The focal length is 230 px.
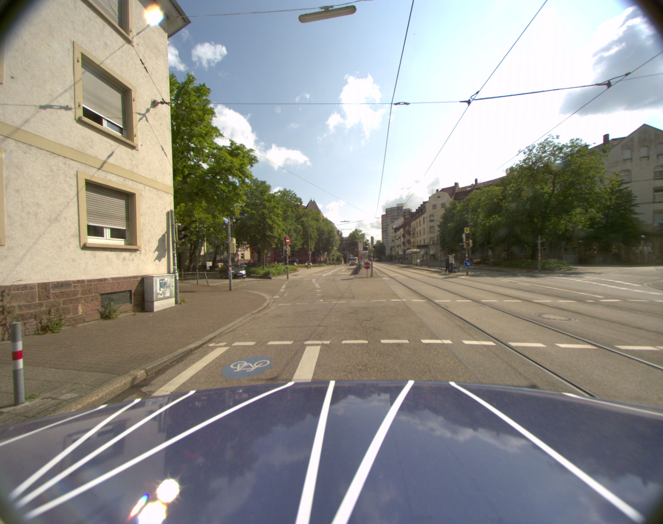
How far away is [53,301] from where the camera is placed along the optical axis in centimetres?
498

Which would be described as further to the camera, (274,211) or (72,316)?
(274,211)

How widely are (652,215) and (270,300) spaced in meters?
57.3

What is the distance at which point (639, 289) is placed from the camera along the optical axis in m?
10.5

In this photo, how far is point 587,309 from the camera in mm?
6782

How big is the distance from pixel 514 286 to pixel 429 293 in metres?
4.97

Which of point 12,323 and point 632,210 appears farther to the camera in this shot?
point 632,210

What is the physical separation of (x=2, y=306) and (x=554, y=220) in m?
36.4

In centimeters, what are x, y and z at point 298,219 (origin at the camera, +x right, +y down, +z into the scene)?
(-729, -955, 4995)

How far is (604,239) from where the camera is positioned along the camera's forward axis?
32.1 m

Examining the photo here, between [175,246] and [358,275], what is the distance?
1591 centimetres

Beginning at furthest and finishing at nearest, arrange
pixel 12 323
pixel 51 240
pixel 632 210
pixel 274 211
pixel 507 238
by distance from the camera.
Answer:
pixel 632 210, pixel 507 238, pixel 274 211, pixel 51 240, pixel 12 323

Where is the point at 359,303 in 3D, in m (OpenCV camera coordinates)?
(1.01, 1.45, 8.69)

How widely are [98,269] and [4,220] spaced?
5.98ft

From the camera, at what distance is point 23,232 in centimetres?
460

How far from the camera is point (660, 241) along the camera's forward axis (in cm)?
3469

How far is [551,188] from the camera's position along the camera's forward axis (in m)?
23.8

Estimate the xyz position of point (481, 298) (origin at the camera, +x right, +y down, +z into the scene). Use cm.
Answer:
(567, 131, 887)

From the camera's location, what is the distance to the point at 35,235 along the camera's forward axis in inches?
188

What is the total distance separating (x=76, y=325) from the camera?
17.7 feet

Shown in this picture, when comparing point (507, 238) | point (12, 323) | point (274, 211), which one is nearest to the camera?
point (12, 323)

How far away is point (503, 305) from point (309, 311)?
648cm

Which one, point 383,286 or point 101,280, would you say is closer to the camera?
point 101,280
